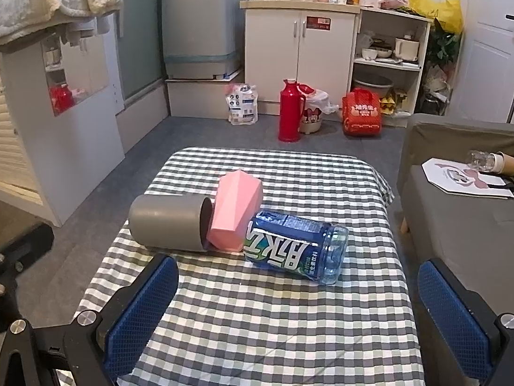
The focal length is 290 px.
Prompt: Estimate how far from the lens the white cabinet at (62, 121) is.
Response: 92.9 cm

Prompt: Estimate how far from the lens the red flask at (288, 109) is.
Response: 158.8 cm

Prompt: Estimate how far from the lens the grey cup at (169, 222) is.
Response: 31.9 cm

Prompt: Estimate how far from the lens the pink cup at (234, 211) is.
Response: 34.9 cm

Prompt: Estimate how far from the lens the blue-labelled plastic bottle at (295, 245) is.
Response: 30.1 cm

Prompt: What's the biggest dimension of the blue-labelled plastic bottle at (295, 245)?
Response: 11.0 cm

